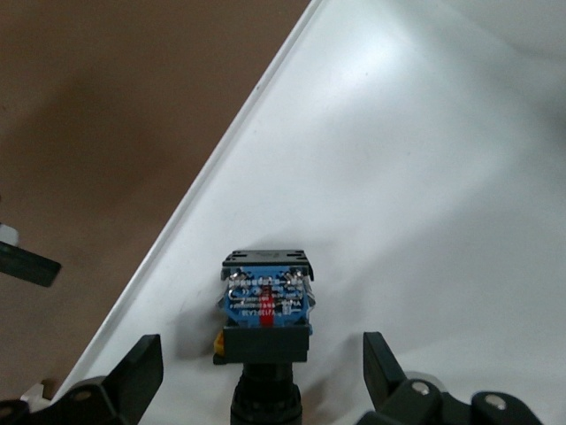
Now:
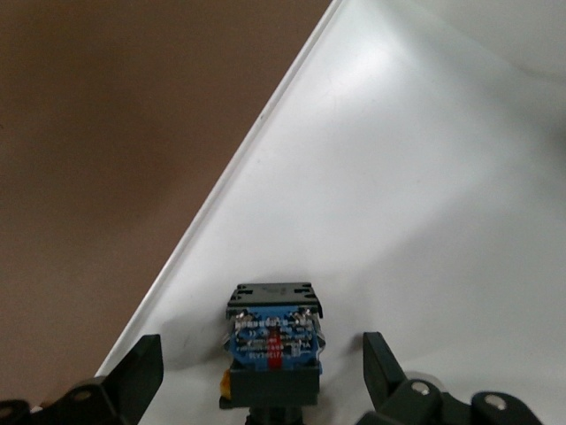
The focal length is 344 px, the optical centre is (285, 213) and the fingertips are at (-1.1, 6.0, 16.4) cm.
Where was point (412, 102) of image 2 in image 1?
[410, 81]
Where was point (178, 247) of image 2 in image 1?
[174, 214]
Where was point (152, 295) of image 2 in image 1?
[151, 259]
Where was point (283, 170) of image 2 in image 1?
[278, 141]
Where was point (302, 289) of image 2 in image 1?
[294, 254]
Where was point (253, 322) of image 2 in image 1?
[247, 281]
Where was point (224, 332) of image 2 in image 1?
[219, 294]
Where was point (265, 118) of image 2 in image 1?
[262, 89]
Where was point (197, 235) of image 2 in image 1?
[194, 203]
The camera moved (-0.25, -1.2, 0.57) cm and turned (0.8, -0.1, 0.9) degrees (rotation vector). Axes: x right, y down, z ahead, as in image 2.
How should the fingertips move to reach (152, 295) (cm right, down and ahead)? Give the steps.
Match in image 1: (151, 259)
Lens distortion: small
With the camera's turn undone = (151, 259) rotated by (-0.8, 0.1, -0.9) degrees = (152, 266)
Disparity in y = 266 - 295 = -29 px
Pixels from centre = 266 - 213 = 53 px
Depth = (focal length * move down - pixels from centre * move ahead) / disparity = (344 * (-1.2) - 53 * 0.57) / (-29) = (-412.8 - 30.21) / (-29) = -443.01 / (-29) = 15.3 cm
Right of the camera = (x - centre x) * depth / focal length = (152 - 285) * 15.3 / 344 = -5.9 cm
Down from the camera = (y - centre y) * depth / focal length = (295 - 213) * 15.3 / 344 = 3.6 cm
From the fingertips = (right, down, depth) - fingertips = (-5.9, 3.6, 15.3) - (-1.1, 6.0, 16.4) = (-4.8, -2.4, -1.1) cm
Between the fingers? no
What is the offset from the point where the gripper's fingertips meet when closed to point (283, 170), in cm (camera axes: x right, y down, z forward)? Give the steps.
Match in image 1: (278, 141)
Lens distortion: small
With the camera's turn undone = (278, 141) rotated by (-0.8, 0.1, -0.9) degrees = (278, 146)
Disparity in y = 146 - 170 = -24 px
Pixels from centre = 146 - 213 = -67 px
Depth = (focal length * move down - pixels from centre * move ahead) / disparity = (344 * (-1.2) - (-67) * 0.57) / (-24) = (-412.8 - (-38.19)) / (-24) = -374.61 / (-24) = 15.6 cm
Right of the camera = (x - centre x) * depth / focal length = (283 - 285) * 15.6 / 344 = -0.1 cm
Down from the camera = (y - centre y) * depth / focal length = (170 - 213) * 15.6 / 344 = -1.9 cm
From the fingertips = (right, down, depth) - fingertips = (-0.1, -1.9, 15.6) - (-1.1, 6.0, 16.4) = (1.0, -7.9, -0.8) cm
Between the fingers? no
